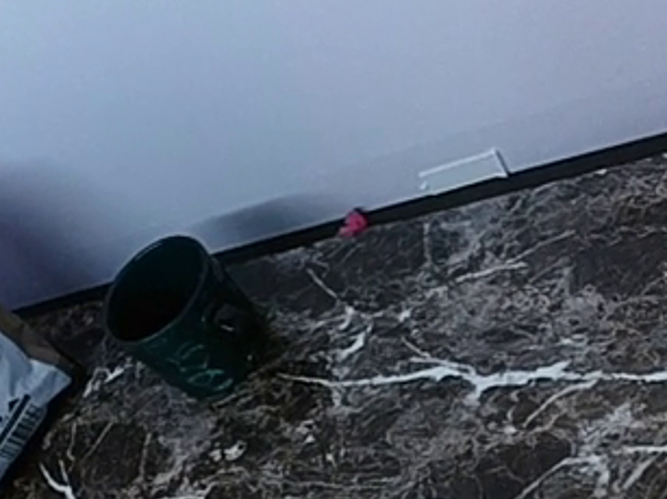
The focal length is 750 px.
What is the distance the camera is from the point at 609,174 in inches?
18.71

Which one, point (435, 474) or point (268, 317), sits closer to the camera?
point (435, 474)

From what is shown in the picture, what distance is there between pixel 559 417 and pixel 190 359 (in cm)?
23.7

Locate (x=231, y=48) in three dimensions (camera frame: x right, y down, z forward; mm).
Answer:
(-67, -135, 485)

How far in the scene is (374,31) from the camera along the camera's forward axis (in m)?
0.466

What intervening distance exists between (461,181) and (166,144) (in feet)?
0.740

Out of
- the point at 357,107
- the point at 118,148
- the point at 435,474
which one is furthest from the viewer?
the point at 118,148

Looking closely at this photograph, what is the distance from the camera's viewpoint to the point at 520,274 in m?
0.463

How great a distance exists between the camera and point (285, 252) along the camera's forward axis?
22.81 inches

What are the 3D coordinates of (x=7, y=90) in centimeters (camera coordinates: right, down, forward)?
(-24.8, -12.4, 52.4)

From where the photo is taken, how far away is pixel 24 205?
62.6cm

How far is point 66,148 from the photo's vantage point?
22.34 inches

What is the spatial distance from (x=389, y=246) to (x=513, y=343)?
133 mm

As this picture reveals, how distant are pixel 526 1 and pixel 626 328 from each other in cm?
20.6

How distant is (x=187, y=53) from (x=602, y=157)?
0.970 ft

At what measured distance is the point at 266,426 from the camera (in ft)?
1.581

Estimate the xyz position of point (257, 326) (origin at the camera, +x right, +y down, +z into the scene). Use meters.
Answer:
(-0.053, 0.053, 0.512)

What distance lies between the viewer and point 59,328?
66.8 centimetres

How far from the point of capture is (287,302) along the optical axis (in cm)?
54.5

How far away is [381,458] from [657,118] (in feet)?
0.986

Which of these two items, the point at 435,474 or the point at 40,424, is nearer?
the point at 435,474

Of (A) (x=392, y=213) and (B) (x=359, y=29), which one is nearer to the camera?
(B) (x=359, y=29)

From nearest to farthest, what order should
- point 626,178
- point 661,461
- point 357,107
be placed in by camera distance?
point 661,461, point 626,178, point 357,107
